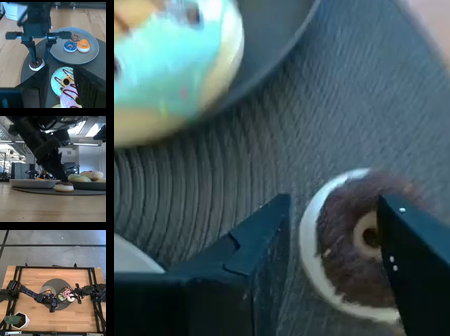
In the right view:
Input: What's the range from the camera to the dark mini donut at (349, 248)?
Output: 110 mm.
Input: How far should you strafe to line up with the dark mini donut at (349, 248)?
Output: Right: 7 mm.
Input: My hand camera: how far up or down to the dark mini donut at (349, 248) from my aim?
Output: Down: 12 mm.
